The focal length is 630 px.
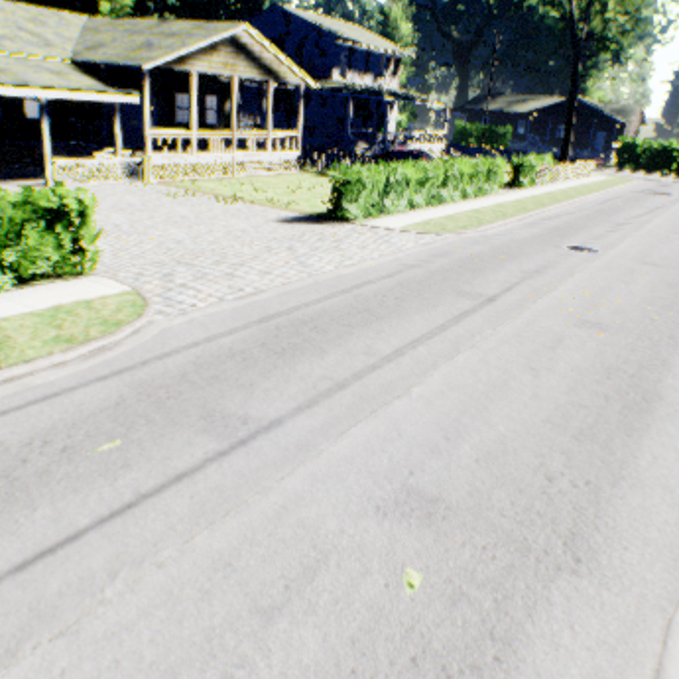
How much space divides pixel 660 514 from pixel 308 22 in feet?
155

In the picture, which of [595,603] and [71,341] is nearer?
[595,603]

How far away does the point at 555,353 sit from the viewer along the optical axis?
1131 centimetres

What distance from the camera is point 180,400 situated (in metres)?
8.77

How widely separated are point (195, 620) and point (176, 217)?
16.9 metres

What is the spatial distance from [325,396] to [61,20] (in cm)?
3001

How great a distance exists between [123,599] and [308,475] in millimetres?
2388

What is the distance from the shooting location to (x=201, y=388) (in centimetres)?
914

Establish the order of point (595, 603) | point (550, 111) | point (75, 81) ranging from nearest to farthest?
1. point (595, 603)
2. point (75, 81)
3. point (550, 111)

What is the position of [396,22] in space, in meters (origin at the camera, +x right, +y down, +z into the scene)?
(7.14, -38.82, 75.74)

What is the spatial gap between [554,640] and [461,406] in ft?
13.7

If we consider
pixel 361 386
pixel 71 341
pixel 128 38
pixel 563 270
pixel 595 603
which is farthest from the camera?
pixel 128 38

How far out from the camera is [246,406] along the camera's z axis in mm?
8702

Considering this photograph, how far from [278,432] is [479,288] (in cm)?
853

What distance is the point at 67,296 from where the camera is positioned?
12196 mm

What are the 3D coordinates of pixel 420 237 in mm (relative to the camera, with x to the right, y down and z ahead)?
(2677, -3355, 20288)

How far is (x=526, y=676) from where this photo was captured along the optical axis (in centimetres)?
484

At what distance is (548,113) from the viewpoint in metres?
71.0

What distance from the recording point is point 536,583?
5.78 meters

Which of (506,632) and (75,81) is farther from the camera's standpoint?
(75,81)

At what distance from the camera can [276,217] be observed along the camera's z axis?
21774 mm

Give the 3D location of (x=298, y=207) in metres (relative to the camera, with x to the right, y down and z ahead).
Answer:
(-1.50, -5.04, 24.01)

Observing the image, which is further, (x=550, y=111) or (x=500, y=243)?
(x=550, y=111)
